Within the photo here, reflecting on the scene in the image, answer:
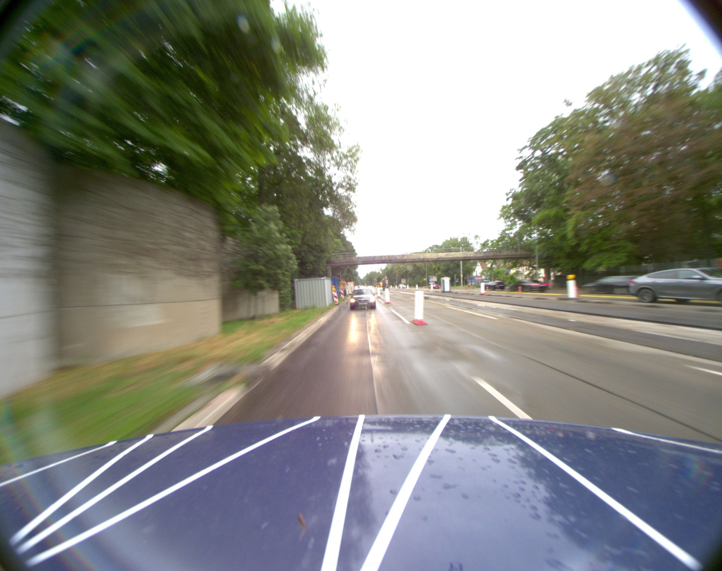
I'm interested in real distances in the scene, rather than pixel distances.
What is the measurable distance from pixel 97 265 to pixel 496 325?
12254 mm

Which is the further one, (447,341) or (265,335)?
(265,335)

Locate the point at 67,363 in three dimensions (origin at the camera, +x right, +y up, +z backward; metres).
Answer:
(-6.20, -1.57, -5.33)

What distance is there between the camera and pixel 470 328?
32.4ft

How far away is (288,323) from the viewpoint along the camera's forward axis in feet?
36.3

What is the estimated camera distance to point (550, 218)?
30252 millimetres

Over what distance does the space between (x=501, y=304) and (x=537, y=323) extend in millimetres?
8885

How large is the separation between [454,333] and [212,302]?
8269 millimetres

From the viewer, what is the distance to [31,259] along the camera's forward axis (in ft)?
14.8

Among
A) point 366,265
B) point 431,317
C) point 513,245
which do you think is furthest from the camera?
point 513,245

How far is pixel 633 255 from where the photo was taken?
26.1 metres

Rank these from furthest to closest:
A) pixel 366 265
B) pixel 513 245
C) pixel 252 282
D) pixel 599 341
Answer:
pixel 513 245 > pixel 366 265 > pixel 252 282 > pixel 599 341

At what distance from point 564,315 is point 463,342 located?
773 cm

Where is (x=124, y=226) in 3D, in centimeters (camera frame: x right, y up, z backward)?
(-551, 144, -588)

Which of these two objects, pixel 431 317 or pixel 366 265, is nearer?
pixel 431 317

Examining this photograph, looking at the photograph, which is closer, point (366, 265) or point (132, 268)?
point (132, 268)

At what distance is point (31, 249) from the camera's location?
447 centimetres

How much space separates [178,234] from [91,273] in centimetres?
197

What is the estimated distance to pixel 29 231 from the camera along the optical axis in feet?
14.6

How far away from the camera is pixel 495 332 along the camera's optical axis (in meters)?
8.77

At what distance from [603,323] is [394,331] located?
26.2ft

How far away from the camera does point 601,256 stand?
88.4ft

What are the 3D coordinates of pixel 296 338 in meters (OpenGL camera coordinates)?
(-2.04, -1.57, -7.88)
